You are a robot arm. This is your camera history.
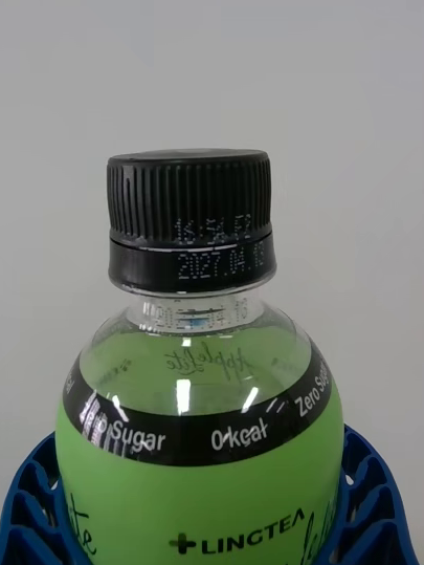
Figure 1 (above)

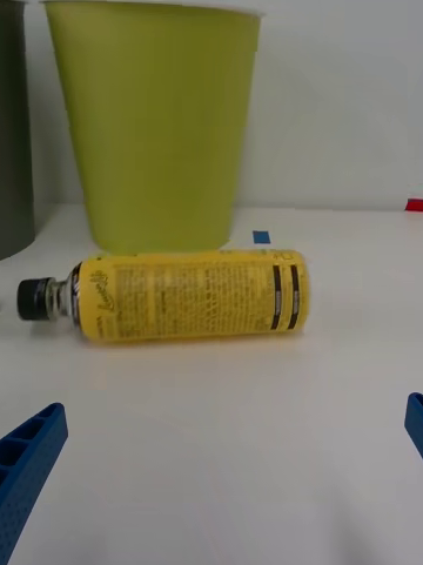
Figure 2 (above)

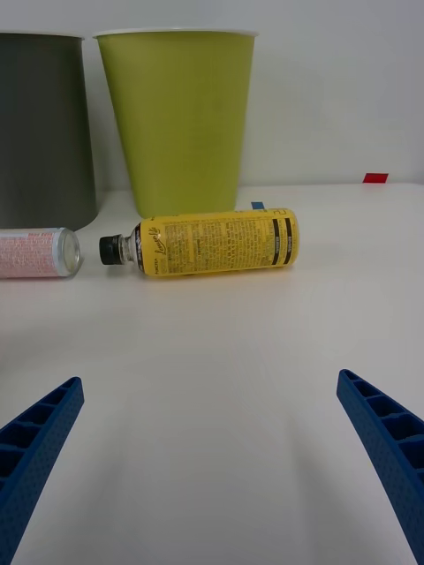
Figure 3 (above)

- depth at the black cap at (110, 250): 36 cm.
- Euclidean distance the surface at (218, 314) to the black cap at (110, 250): 13 cm.
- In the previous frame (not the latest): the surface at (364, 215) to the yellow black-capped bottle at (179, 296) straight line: 38 cm.
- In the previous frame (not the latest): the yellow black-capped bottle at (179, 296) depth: 32 cm.
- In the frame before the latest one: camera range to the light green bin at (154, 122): 40 cm.
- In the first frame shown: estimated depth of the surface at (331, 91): 22 cm.
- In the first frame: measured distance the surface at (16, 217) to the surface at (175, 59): 12 cm.
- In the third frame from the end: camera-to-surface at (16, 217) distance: 23 cm.
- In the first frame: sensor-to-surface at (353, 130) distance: 22 cm.
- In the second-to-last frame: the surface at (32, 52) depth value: 51 cm.
